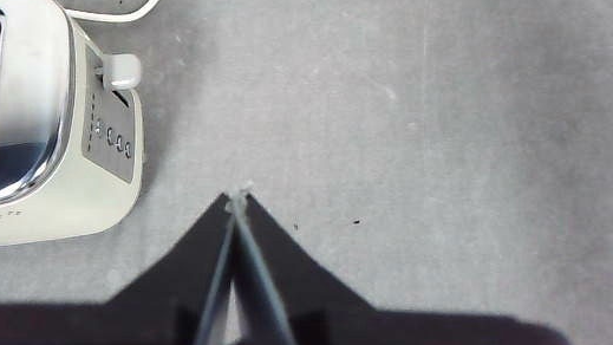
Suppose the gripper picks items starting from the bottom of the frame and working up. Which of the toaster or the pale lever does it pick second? The pale lever
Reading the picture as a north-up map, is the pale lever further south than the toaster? No
